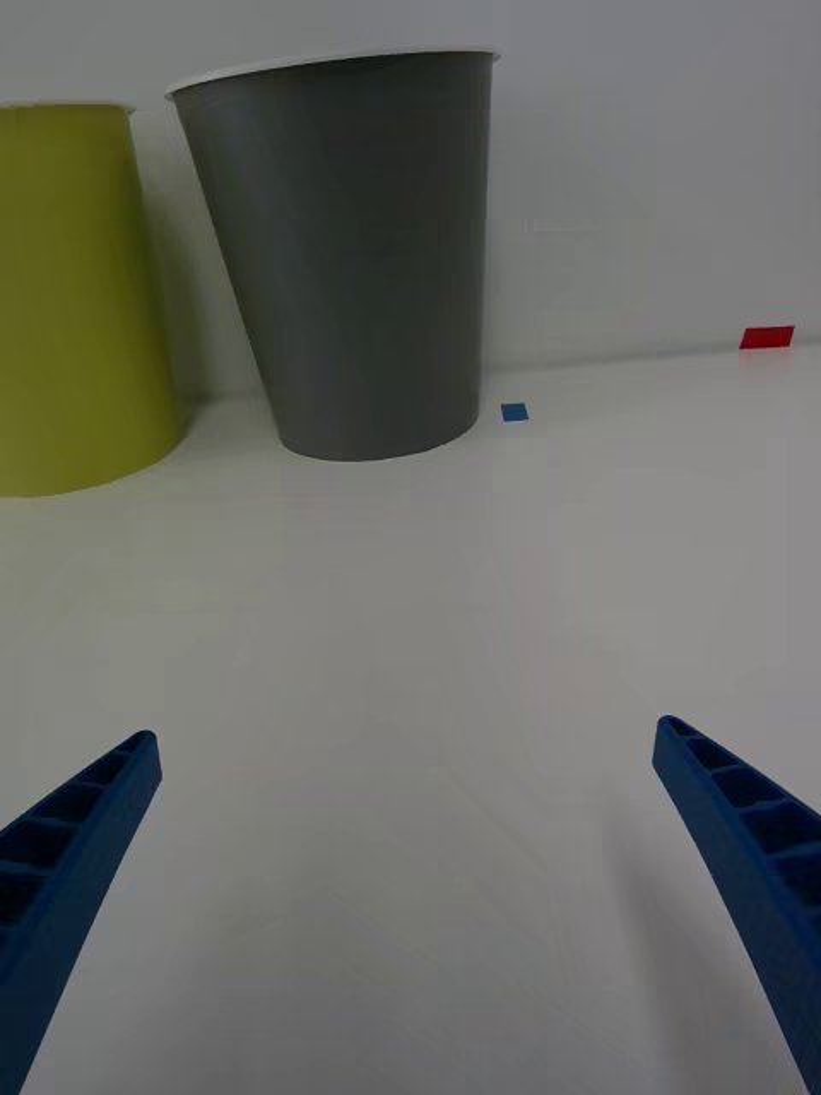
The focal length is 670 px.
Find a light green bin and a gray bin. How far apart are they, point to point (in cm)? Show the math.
Light green bin: pixel (70, 301), depth ≈ 41.7 cm
Gray bin: pixel (360, 259), depth ≈ 39.0 cm
Gap across the image ≈ 18.4 cm
Depth gap = 41.7 - 39.0 = 2.7 cm
Total distance = √(gap across the image² + depth gap²) = √(18.4² + 2.7²) = 18.6 cm
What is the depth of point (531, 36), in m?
0.481
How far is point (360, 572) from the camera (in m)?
0.347
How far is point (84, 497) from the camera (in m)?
0.464
